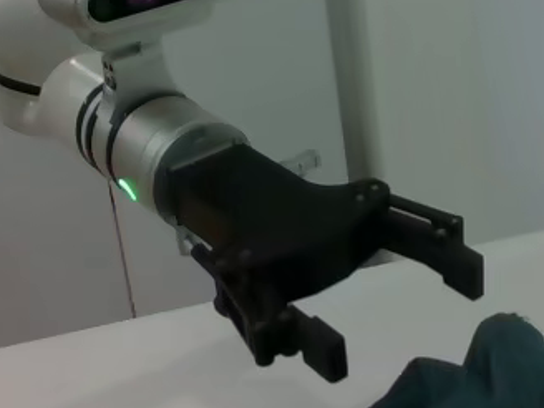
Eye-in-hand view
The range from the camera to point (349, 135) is 151.2cm.
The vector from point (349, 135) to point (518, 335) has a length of 119.4cm.
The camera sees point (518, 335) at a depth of 32.8cm.
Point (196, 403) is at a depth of 71.2cm.
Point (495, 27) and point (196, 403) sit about 52.5cm from each other.
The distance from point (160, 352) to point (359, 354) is 15.8cm.
